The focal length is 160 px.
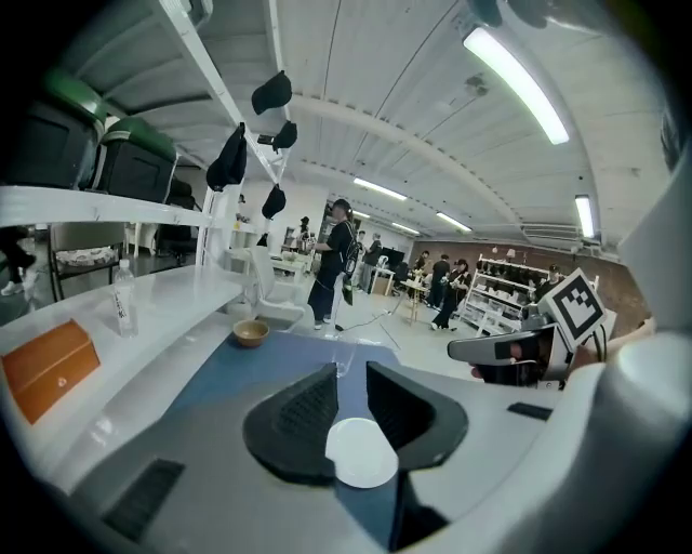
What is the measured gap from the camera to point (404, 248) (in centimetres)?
514.9

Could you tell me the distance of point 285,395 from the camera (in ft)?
0.205

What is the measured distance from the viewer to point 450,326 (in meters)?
3.300

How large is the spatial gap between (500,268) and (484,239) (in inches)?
44.12

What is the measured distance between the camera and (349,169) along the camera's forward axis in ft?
11.167

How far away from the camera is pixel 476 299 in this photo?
3686 mm

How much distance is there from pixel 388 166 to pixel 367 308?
2.934 m

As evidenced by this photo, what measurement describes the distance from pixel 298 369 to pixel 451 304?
3.328 metres

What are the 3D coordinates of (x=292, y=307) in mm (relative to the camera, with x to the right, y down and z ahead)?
(-372, 181, 1034)

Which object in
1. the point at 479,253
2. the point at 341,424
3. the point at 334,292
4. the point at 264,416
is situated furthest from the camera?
the point at 479,253

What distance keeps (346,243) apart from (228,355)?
149.4 cm

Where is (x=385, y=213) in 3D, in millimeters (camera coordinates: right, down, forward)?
(1161, -2121, 4867)

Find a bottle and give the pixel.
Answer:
(124,304)

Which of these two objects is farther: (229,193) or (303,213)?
(303,213)

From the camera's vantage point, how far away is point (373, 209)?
4840 millimetres

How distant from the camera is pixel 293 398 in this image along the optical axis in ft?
0.201

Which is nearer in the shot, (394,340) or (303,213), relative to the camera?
(394,340)

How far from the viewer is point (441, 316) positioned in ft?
9.918
